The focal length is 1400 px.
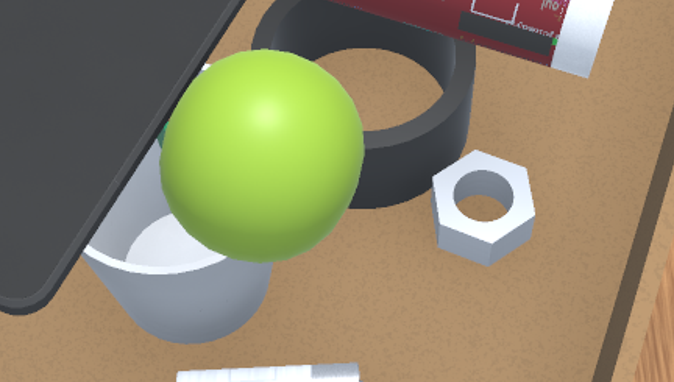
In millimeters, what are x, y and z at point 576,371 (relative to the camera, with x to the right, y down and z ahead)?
(94, 71, 554)

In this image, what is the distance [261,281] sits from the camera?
540 mm

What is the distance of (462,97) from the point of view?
0.56 meters

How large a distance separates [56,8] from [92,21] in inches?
0.51

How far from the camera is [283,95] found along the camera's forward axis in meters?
0.42

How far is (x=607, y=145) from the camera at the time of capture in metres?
0.61

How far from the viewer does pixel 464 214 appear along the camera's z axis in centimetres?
59.1

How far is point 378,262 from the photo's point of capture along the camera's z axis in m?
0.58

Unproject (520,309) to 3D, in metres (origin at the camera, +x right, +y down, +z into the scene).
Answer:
(0.074, 0.048, 0.568)

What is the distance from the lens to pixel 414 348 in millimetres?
560

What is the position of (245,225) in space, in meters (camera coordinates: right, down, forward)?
(-0.027, 0.010, 0.418)

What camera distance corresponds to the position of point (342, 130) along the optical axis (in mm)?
423

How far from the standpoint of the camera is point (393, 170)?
569 mm
